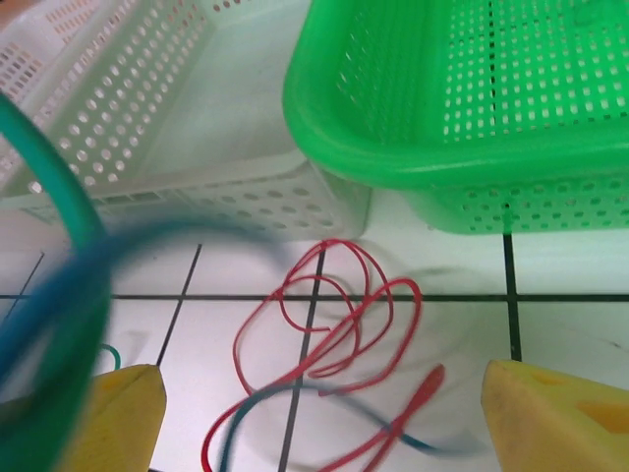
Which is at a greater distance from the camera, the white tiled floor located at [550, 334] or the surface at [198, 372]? surface at [198, 372]
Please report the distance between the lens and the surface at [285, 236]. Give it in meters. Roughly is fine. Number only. 0.24
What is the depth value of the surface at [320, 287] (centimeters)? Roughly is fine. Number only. 22
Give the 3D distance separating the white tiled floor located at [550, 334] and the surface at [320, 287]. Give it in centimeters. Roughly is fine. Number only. 11
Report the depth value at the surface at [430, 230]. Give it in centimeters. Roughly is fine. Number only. 21
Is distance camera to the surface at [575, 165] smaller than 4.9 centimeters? no
